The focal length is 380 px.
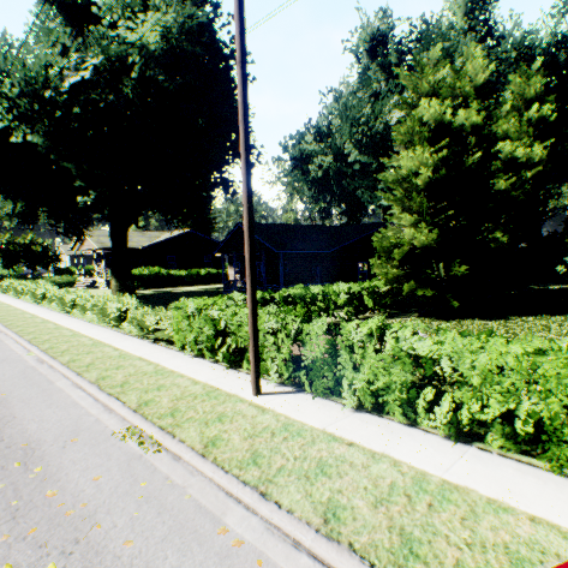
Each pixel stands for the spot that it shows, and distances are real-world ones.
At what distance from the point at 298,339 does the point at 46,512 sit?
19.8 ft

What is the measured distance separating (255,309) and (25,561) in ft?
17.6

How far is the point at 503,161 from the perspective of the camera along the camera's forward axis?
24451 millimetres

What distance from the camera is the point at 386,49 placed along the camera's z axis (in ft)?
127

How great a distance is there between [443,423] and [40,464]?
659 centimetres

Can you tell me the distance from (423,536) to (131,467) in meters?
4.39

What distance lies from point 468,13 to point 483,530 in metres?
39.7

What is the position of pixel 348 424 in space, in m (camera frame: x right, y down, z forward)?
(1.21, 2.60, 6.81)

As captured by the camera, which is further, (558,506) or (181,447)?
(181,447)

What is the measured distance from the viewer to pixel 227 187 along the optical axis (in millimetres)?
41554

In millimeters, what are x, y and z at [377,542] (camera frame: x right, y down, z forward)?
(1014, 2792, 3874)

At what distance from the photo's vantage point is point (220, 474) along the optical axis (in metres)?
5.40

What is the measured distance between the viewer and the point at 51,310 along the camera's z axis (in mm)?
25777

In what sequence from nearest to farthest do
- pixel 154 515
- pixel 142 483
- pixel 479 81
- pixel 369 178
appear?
1. pixel 154 515
2. pixel 142 483
3. pixel 479 81
4. pixel 369 178

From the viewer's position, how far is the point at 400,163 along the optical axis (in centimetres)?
1815

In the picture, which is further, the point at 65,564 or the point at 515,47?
the point at 515,47

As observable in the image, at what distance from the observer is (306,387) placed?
8.39 meters

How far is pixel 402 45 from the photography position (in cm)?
3739

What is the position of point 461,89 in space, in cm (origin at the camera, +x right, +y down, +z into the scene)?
(941, -1014, 2032)

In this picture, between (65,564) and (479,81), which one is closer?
(65,564)

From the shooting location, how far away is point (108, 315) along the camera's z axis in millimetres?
18057

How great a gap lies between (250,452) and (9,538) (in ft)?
10.0

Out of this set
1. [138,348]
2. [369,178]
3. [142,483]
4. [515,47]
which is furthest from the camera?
[515,47]
